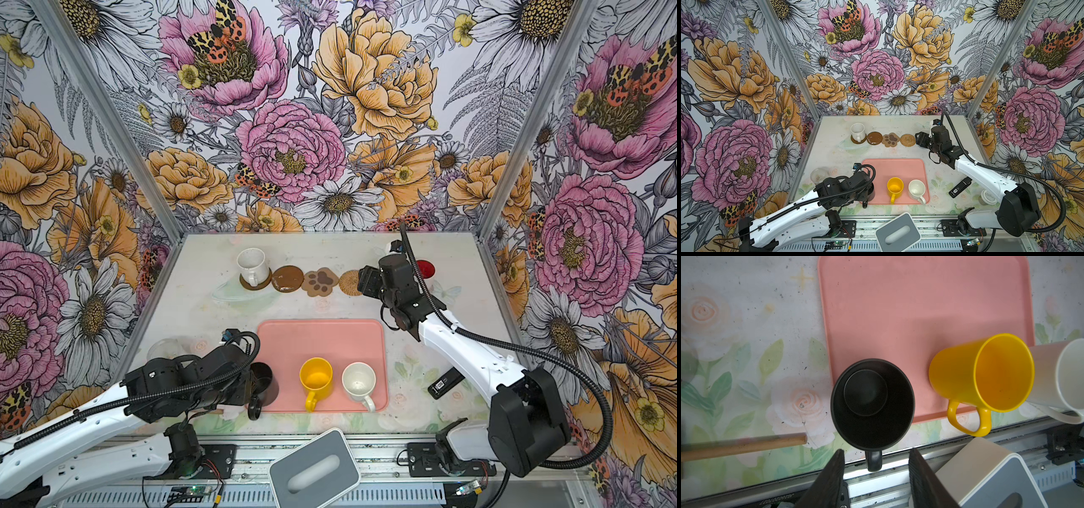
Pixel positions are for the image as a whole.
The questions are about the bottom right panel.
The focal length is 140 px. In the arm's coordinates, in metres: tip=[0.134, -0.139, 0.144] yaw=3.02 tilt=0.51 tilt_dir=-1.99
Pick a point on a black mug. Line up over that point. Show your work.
Black mug: at (872, 404)
Where the gripper would land: (862, 414)
Gap right in the image ≈ 0.017 m
Gap up in the image ≈ 0.013 m
Image right, in the arm's axes = (cos(yaw), sin(yaw)) = (cos(3.02), sin(3.02)) = (-0.993, 0.121)
Image up, in the arm's axes = (-sin(yaw), cos(yaw)) = (-0.121, -0.993)
Move = gap right · image right + gap up · image up = 0.017 · (-0.993, 0.121) + 0.013 · (-0.121, -0.993) = (-0.018, -0.011) m
Goal = tip + move = (0.134, -0.139) + (-0.018, -0.011) = (0.116, -0.150) m
Length of the move = √((-0.018)² + (-0.011)²) = 0.021 m
Already lined up (within 0.02 m)? 0.021 ≥ 0.02, so no
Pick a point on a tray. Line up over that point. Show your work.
Tray: at (920, 311)
Where the gripper would land: (862, 414)
Gap right in the image ≈ 0.099 m
Gap up in the image ≈ 0.159 m
Image right, in the arm's axes = (cos(yaw), sin(yaw)) = (cos(3.02), sin(3.02)) = (-0.993, 0.121)
Image up, in the arm's axes = (-sin(yaw), cos(yaw)) = (-0.121, -0.993)
Move = gap right · image right + gap up · image up = 0.099 · (-0.993, 0.121) + 0.159 · (-0.121, -0.993) = (-0.118, -0.146) m
Goal = tip + move = (0.134, -0.139) + (-0.118, -0.146) = (0.016, -0.285) m
Length of the move = √((-0.118)² + (-0.146)²) = 0.188 m
Already lined up (within 0.02 m)? 0.188 ≥ 0.02, so no
